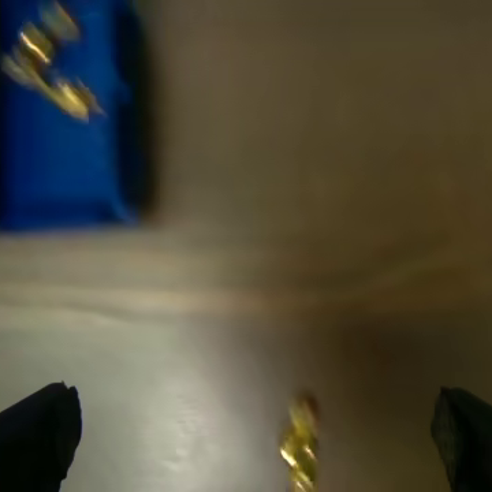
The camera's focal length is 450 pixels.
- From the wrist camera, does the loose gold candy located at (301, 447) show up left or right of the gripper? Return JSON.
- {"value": "right"}
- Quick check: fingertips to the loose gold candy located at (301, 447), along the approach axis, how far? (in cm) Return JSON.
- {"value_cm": 11.2}
